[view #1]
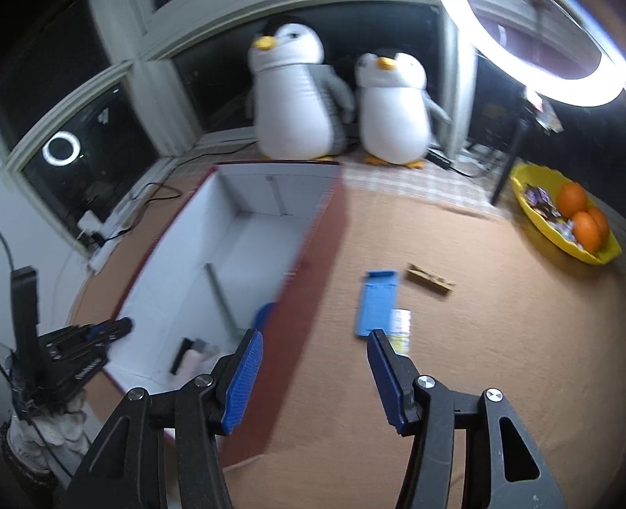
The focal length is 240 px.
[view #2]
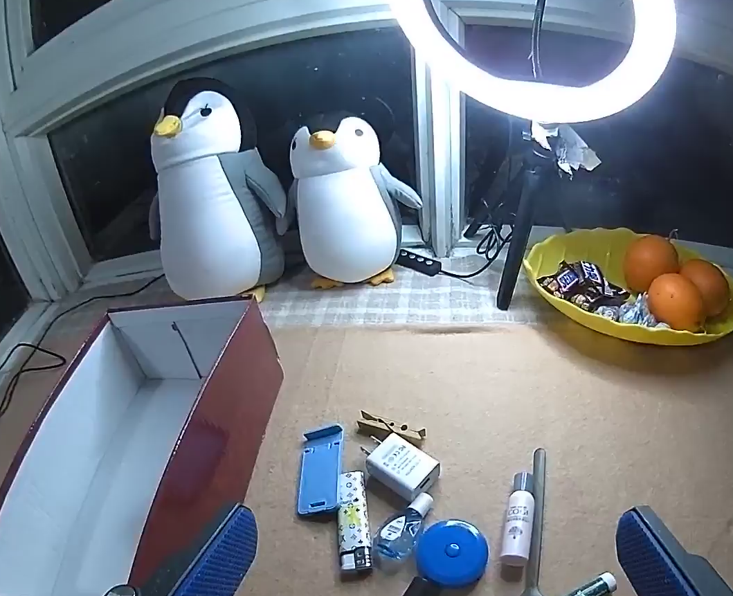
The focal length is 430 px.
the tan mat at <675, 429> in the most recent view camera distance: 0.30 m
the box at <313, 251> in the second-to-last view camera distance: 0.21 m
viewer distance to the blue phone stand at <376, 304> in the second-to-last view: 0.25 m
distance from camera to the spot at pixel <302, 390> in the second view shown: 0.41 m
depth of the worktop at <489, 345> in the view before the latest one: 0.21 m
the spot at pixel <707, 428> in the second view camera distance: 0.30 m
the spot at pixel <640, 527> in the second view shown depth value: 0.07 m
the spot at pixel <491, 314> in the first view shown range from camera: 0.23 m
